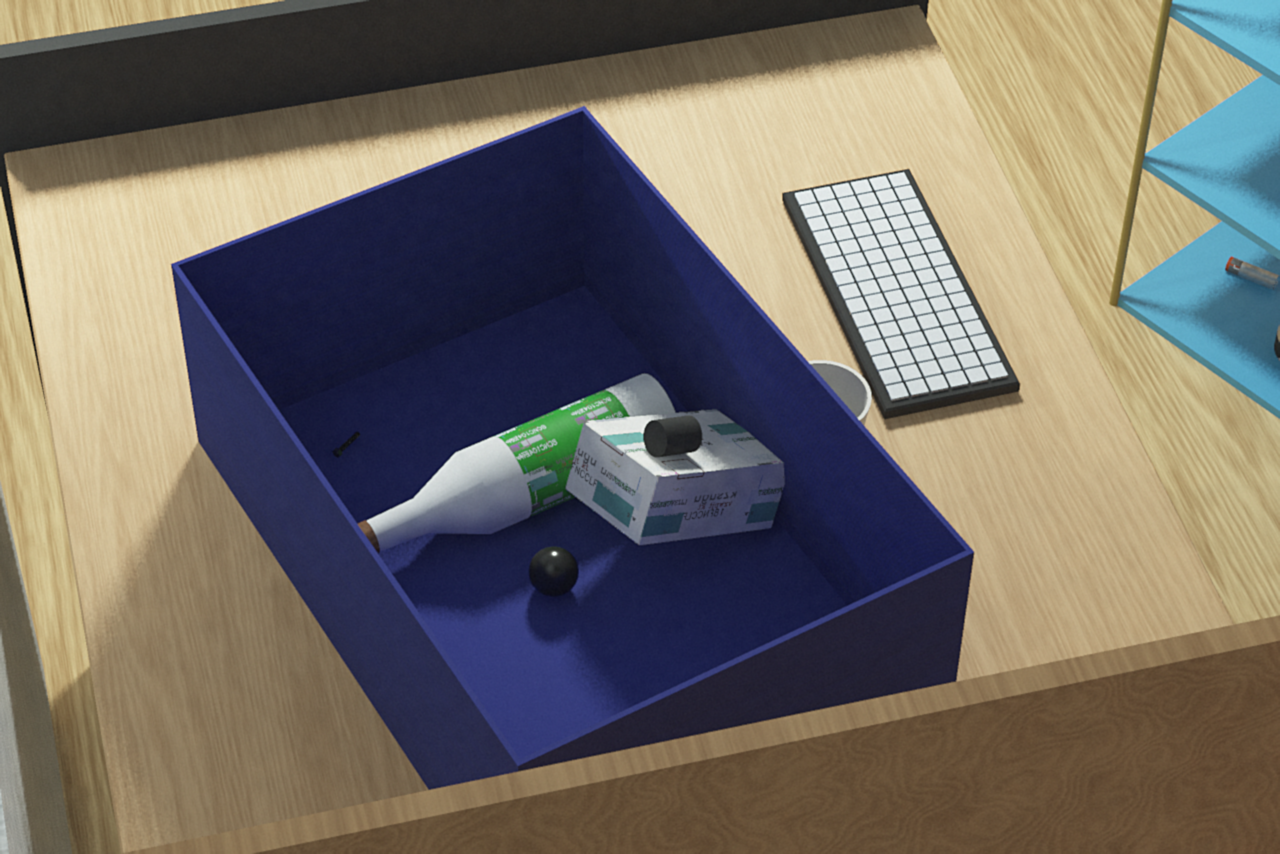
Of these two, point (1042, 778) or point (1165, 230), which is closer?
point (1042, 778)

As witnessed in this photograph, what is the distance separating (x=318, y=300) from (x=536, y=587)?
0.329 m

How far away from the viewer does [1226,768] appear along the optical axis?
6.633 feet

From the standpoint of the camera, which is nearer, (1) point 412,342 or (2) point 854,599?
(2) point 854,599

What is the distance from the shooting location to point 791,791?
75.03 inches

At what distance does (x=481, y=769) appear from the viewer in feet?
7.191

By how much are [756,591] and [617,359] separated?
300 millimetres

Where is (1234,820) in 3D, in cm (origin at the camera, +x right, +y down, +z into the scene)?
(42.2, 27.9, 207.5)

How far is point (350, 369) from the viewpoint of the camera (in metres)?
2.650

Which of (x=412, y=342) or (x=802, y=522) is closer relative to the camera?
(x=802, y=522)

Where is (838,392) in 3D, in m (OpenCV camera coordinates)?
(0.173, -0.030, 2.555)

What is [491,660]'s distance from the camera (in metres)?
2.442

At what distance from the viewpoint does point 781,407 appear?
2450mm

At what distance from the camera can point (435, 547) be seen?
2.526 meters

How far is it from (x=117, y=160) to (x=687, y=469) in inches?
30.15

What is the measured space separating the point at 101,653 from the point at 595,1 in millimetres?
876

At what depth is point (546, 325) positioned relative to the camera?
8.892 feet

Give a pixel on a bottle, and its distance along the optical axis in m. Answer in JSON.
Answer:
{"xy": [511, 470], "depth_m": 2.492}

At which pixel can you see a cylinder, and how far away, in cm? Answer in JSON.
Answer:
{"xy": [672, 436], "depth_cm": 241.5}
